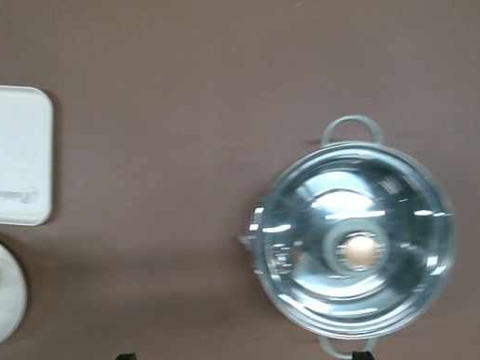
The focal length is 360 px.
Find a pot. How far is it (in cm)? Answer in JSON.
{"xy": [357, 248], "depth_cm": 40.3}
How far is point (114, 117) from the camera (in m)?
0.58
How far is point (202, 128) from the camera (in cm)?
57.1
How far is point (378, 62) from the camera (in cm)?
54.7
